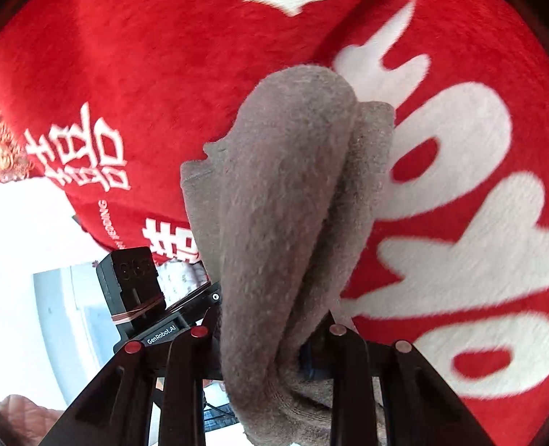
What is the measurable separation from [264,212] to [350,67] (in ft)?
0.615

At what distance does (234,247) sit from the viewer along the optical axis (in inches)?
2.73

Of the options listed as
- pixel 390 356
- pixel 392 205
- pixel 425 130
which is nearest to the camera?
pixel 390 356

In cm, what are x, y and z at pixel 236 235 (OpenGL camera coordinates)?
(-1.2, -0.4, -6.9)

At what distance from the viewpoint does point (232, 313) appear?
0.225 feet

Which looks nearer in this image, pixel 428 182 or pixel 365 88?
pixel 428 182

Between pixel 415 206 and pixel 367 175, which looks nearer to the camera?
pixel 367 175

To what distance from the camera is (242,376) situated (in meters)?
0.067

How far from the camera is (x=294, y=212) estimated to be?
0.064m

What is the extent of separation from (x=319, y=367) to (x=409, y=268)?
0.103 m

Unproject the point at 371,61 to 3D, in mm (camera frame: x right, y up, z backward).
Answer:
(83, 137, -139)

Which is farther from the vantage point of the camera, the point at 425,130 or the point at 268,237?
the point at 425,130

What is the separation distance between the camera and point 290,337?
0.079 metres

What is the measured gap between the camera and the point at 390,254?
149mm

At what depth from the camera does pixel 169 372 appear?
0.180 feet

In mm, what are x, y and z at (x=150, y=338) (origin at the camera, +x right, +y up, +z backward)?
(-116, -109, -166)

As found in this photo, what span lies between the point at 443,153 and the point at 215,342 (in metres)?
0.160

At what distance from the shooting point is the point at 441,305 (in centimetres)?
10.4

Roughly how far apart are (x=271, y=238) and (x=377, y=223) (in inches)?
4.91

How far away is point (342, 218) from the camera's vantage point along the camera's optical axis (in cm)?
7.8

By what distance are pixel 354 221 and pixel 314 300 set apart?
3.2 cm

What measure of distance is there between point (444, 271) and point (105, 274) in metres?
0.265

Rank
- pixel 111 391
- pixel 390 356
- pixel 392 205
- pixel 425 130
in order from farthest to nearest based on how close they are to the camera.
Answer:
pixel 392 205, pixel 425 130, pixel 390 356, pixel 111 391
